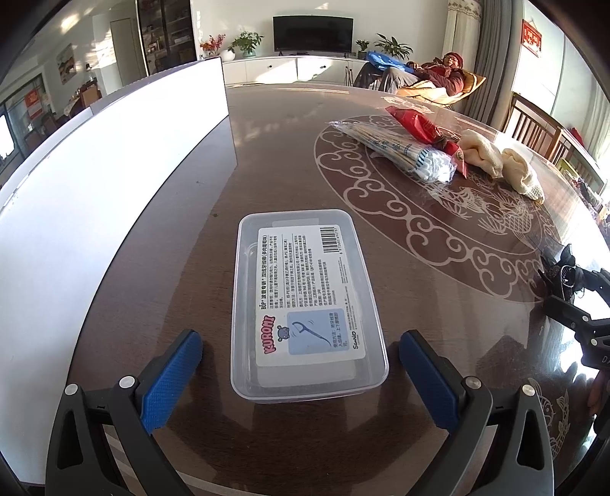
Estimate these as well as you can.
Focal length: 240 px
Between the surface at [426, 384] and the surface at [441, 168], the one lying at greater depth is the surface at [441, 168].
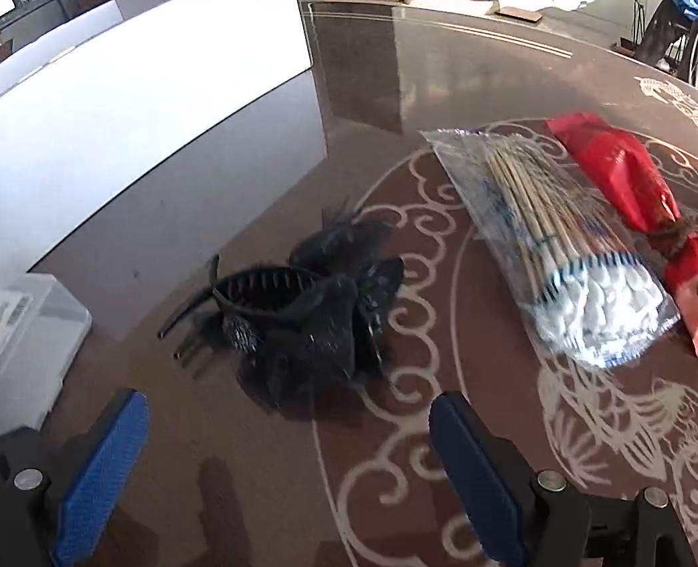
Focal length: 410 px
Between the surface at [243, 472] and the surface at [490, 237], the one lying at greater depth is the surface at [490, 237].
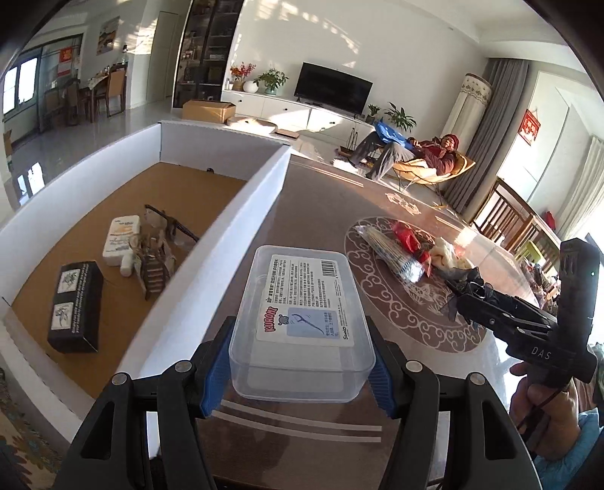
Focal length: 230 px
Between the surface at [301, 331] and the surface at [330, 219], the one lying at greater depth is the surface at [330, 219].
